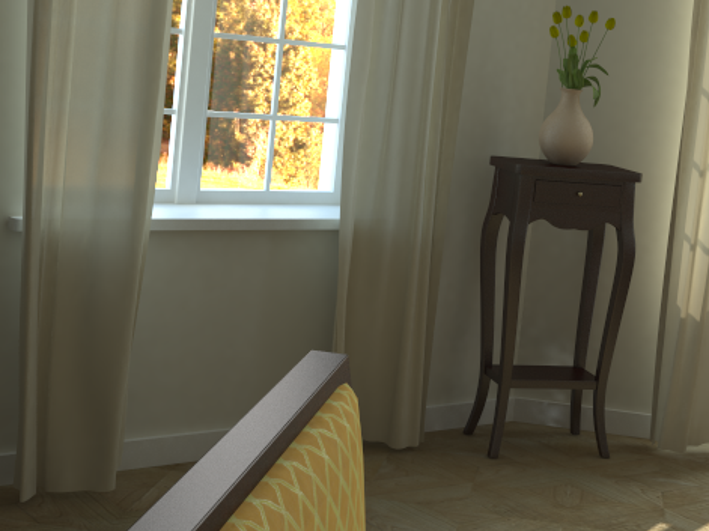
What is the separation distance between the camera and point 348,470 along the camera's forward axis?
5.44 ft

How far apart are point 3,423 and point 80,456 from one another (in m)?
0.28

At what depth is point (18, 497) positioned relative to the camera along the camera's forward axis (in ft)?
14.2

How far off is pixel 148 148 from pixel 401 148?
105 cm

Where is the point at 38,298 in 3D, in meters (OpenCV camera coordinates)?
(-0.96, 0.10, 4.22)

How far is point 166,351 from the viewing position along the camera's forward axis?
468 centimetres

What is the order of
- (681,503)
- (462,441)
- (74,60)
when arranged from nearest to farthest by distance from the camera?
(74,60) < (681,503) < (462,441)

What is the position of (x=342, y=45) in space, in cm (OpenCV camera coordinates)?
(-5, -86, 519)

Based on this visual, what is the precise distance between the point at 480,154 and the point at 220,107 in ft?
3.47

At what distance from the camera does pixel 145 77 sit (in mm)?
4145

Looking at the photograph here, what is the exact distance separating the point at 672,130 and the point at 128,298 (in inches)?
92.9

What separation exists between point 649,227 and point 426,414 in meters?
1.18

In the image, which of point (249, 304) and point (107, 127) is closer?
point (107, 127)

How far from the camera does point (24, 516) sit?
4.18m

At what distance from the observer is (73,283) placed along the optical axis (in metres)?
4.26

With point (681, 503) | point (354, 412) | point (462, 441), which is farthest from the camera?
point (462, 441)

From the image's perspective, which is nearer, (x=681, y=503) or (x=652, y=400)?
(x=681, y=503)

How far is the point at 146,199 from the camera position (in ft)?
13.8

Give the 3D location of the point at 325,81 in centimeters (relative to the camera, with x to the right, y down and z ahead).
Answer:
(-11, -72, 519)

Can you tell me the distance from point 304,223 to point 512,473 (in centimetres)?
119

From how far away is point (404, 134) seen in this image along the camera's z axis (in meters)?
4.84

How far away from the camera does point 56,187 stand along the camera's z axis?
4.21 metres

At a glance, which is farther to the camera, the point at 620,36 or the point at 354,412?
the point at 620,36
